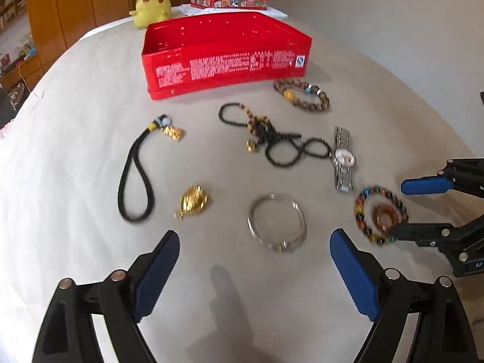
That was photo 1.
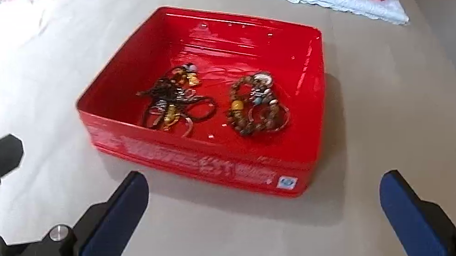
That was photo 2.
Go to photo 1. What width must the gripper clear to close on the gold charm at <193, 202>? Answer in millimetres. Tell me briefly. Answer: 21 mm or so.
